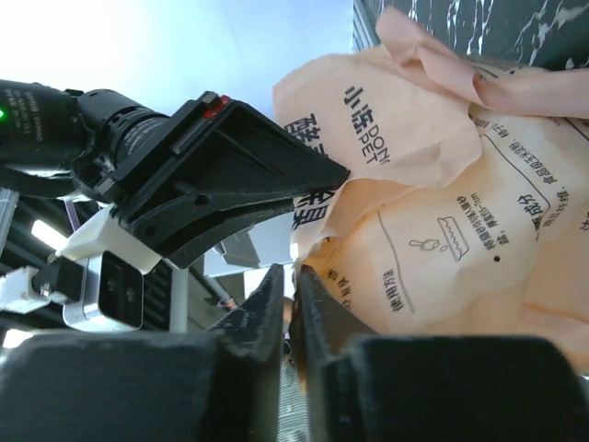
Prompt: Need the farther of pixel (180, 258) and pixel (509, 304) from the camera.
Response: Pixel (180, 258) lies farther out.

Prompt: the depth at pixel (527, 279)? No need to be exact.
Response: Roughly 14 centimeters.

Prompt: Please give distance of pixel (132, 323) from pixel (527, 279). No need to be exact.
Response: 20 centimeters or so.

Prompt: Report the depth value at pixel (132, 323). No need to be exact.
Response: It's 21 centimeters away.

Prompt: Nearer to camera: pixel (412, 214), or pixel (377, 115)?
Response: I'd say pixel (412, 214).

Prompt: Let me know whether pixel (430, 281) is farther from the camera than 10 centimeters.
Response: Yep

